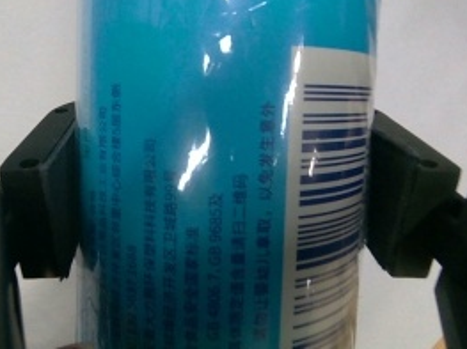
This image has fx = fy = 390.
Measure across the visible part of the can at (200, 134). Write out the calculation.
True size: about 5.8 cm
Edges: (80, 132), (365, 137)
Size in pixels = sqrt((365 - 80)^2 + (137 - 132)^2) = 285 px
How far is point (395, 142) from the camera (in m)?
0.08
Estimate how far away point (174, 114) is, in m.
0.07
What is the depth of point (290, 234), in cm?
7.0
